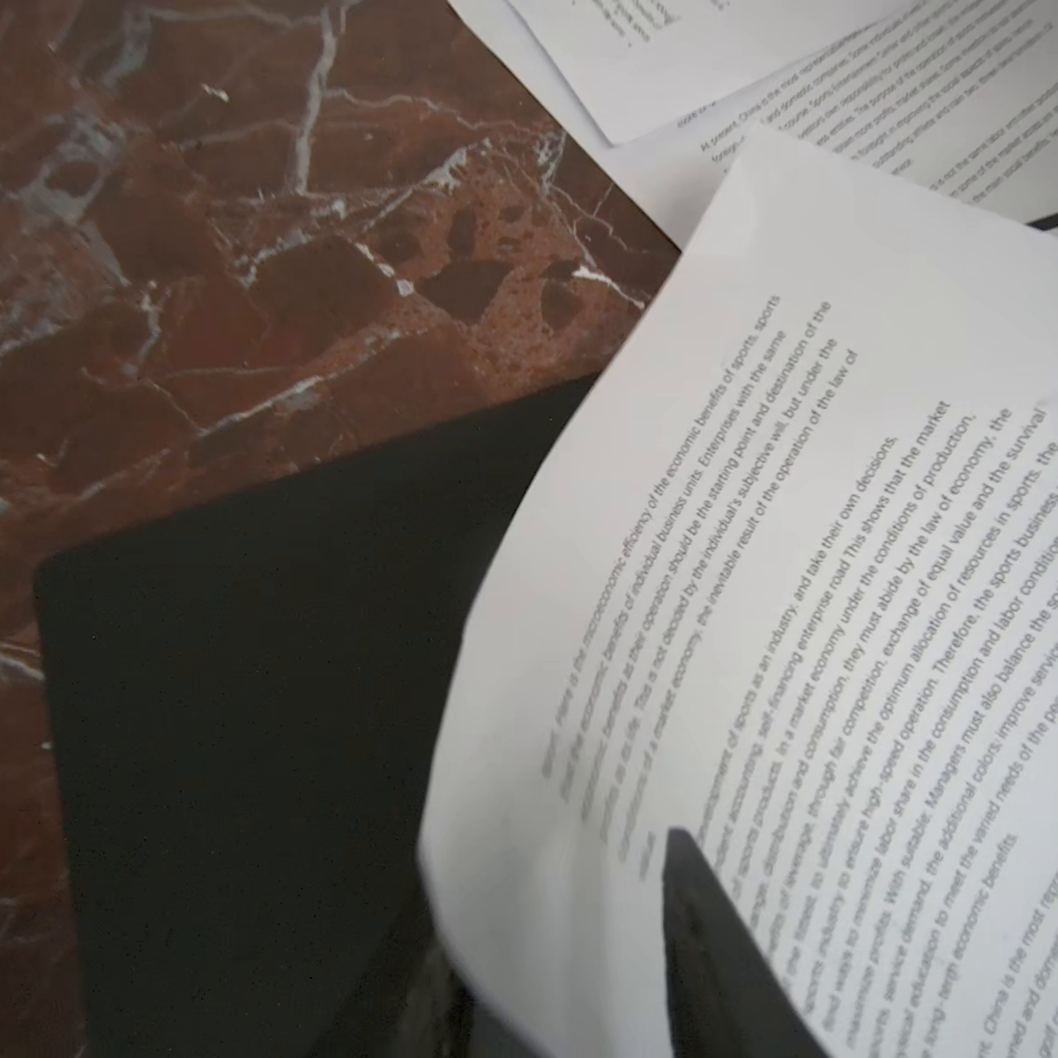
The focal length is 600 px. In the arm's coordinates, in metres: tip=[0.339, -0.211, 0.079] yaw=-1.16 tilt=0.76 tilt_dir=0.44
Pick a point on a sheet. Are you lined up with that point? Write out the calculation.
Sheet: at (938, 607)
Spot straight below the gripper: (570, 810)
Error right in the image ≈ 0.103 m
Error up in the image ≈ 0.049 m
Image right, in the arm's axes = (cos(yaw), sin(yaw)) = (cos(-1.16), sin(-1.16)) = (0.399, -0.917)
Image up, in the arm's axes = (-sin(yaw), cos(yaw)) = (0.917, 0.399)
Move = error right × image right + error up × image up = 0.103 × (0.399, -0.917) + 0.049 × (0.917, 0.399) = (0.086, -0.075) m
Goal = tip + move = (0.339, -0.211) + (0.086, -0.075) = (0.425, -0.286) m
Length of the move = √(0.086² + (-0.075)²) = 0.114 m
Lined up (within 0.02 m)? 0.114 ≥ 0.02, so no
